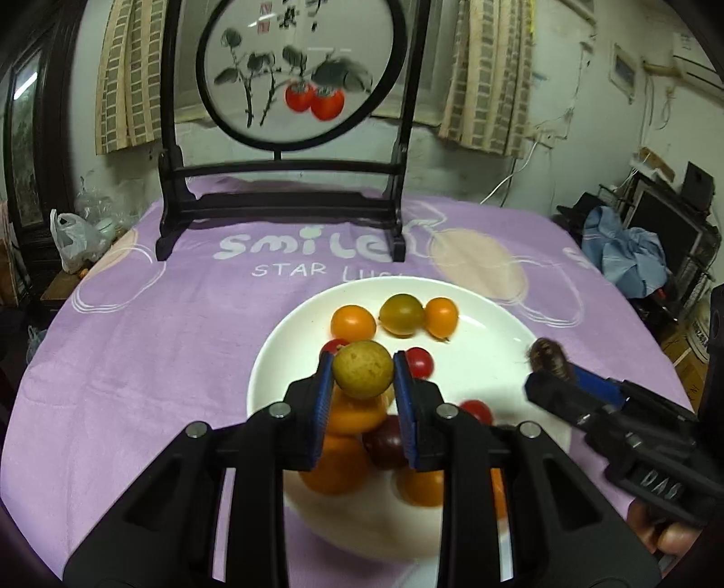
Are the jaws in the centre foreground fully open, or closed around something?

They are closed around a small round yellow-green fruit.

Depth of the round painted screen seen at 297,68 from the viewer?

0.257 m

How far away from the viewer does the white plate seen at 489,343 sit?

0.255 m

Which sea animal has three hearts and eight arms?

The octopus has three hearts and eight arms.

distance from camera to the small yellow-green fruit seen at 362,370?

0.112 m

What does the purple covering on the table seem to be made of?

It seems to be made of fabric.

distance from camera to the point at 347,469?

0.134 m

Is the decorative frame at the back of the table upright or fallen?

Upright

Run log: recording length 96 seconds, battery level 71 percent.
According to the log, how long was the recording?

96 seconds

